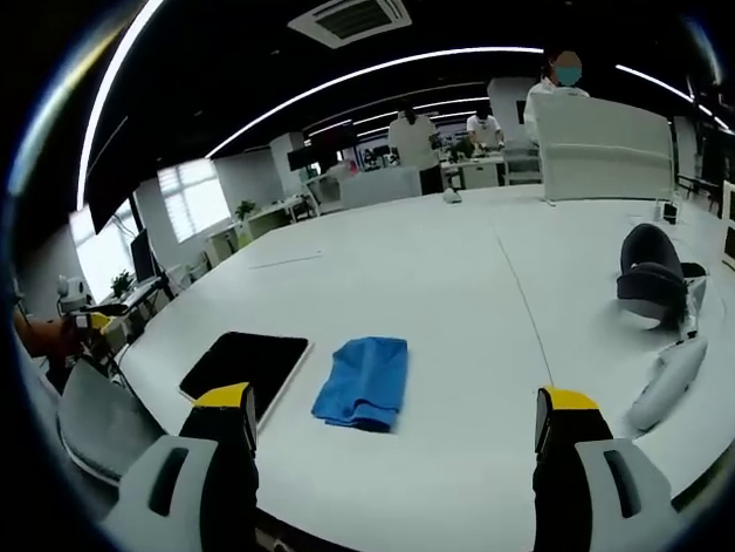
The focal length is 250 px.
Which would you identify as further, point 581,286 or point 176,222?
point 176,222

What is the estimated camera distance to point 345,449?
0.603 feet

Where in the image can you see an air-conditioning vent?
[352, 16]

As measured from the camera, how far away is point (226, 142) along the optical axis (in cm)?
440.7

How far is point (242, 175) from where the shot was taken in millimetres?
5379

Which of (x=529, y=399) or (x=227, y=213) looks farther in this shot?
(x=227, y=213)

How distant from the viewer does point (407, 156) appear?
2.20m

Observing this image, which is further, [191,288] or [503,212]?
[191,288]

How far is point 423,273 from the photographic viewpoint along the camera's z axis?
17.13 inches

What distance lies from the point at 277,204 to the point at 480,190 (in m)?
4.41

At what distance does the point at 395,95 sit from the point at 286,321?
19.914 ft

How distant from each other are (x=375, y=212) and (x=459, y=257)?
0.62 metres

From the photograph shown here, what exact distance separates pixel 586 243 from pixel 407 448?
503 millimetres

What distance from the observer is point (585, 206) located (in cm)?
51.7

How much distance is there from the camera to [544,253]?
37.3 centimetres

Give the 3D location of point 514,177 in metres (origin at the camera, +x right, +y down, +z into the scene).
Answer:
(1.686, -1.162, 2.333)

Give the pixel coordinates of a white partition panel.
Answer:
(604, 148)

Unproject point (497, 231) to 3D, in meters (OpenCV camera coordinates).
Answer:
(0.306, -0.107, 0.517)

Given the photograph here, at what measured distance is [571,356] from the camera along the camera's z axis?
0.18 metres
